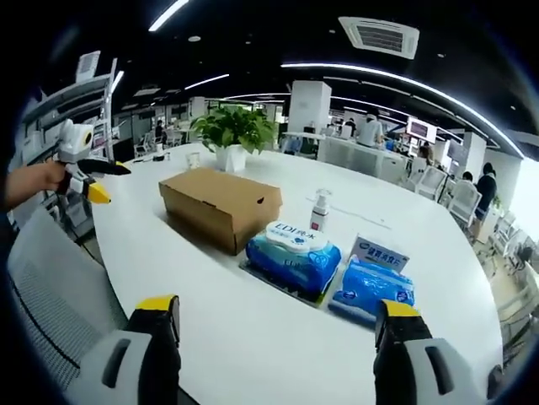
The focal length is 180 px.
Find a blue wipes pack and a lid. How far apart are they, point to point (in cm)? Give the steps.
Blue wipes pack: at (298, 256), depth ≈ 25.7 cm
Lid: at (296, 240), depth ≈ 27.5 cm
Gap in the image plane ≈ 2.3 cm
Depth gap = 27.5 − 25.7 = 1.8 cm
Straight-line distance = √(gap in the image plane² + depth gap²) = √(2.3² + 1.8²) = 2.9 cm
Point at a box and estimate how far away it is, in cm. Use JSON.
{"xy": [367, 251], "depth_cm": 30.3}
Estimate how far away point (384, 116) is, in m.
4.901
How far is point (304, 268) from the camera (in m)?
0.255
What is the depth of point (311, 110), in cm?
489.6
